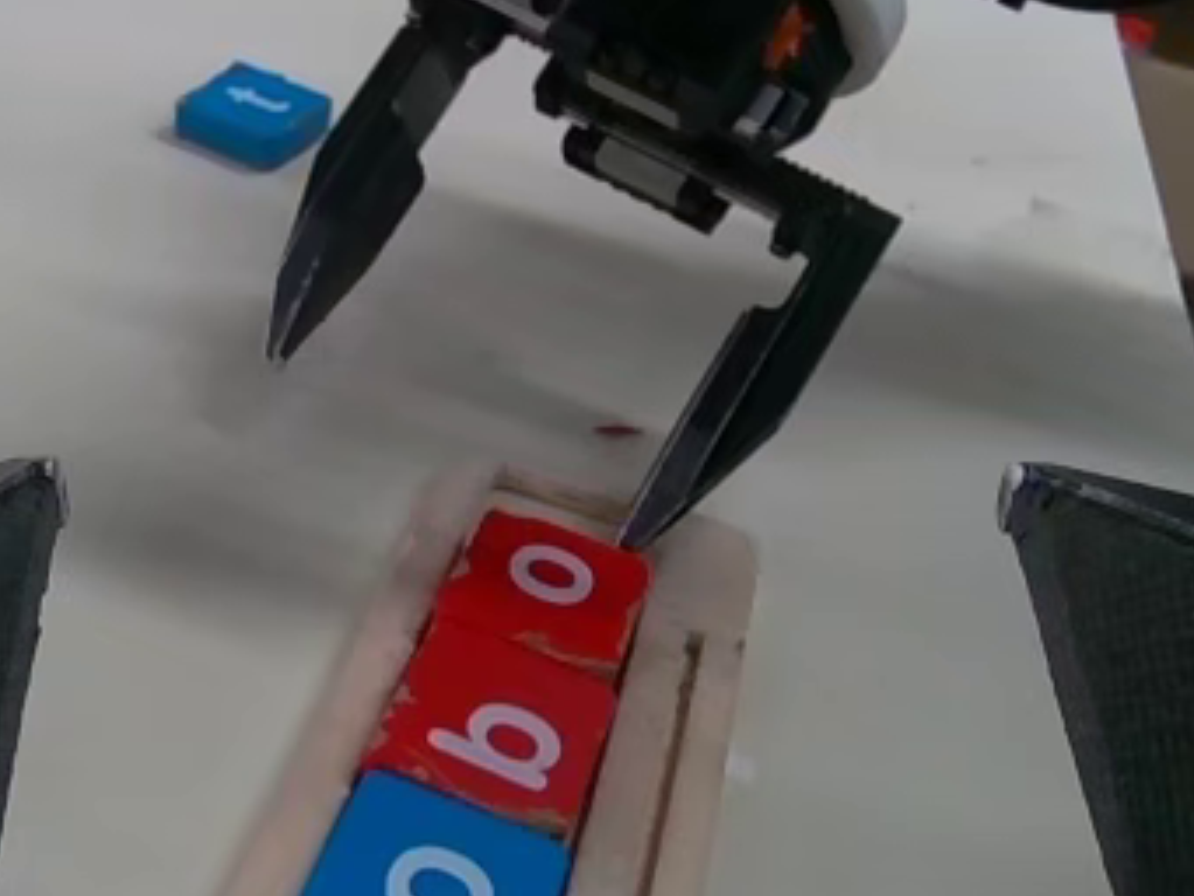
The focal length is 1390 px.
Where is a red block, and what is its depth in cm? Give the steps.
Position in the image: (491, 722)
Opposite edges: (397, 690), (598, 761)
Size in pixels = √((598 - 397)² + (761 - 690)²) = 213 px
Actual size ≈ 3.3 cm
Depth = focal length · actual size / size in pixels = 1390 · 3.3 / 213 = 21.5 cm
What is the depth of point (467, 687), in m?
0.221
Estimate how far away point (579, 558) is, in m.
0.251
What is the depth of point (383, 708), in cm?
22.0
